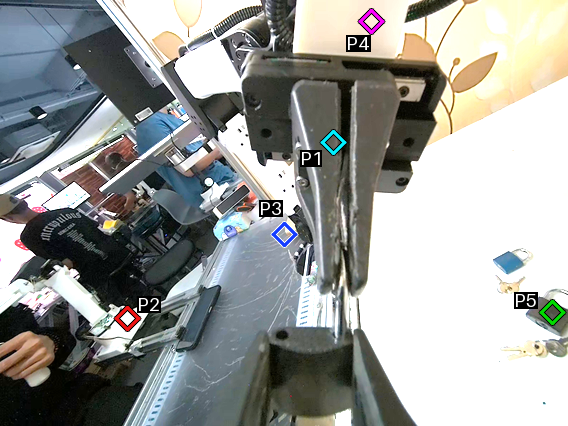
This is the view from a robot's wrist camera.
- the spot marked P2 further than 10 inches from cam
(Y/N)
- Y
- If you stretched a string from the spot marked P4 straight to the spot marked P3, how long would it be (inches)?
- approximately 26.0 inches
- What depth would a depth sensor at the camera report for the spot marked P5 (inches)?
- approximately 9.3 inches
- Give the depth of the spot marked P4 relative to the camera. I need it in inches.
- approximately 3.6 inches
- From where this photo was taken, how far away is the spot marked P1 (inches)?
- approximately 3.7 inches
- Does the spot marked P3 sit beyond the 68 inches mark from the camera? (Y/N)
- N
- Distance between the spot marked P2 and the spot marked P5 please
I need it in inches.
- approximately 41.1 inches
